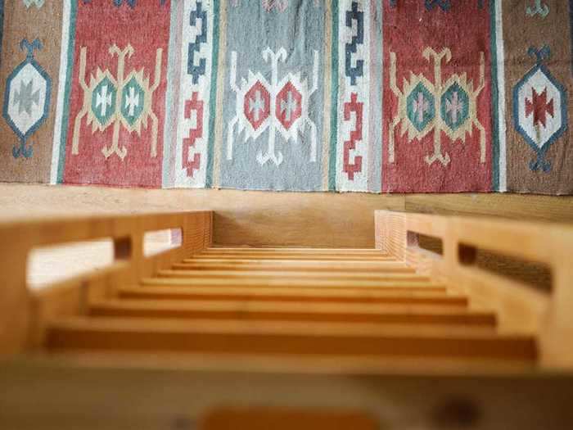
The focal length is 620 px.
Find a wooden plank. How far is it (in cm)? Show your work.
Position in the image: (286, 340)
Edges: (50, 333), (534, 346)
Apparent span = √((534 − 50)² + (346 − 333)²) = 484 px
Physical span ≈ 64.0 cm
Distance from the camera = focal length × physical span ÷ apparent span = 620 × 64.0 ÷ 484 = 82.0 cm
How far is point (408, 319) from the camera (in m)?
0.887
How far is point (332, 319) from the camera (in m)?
0.891
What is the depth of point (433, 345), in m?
0.807
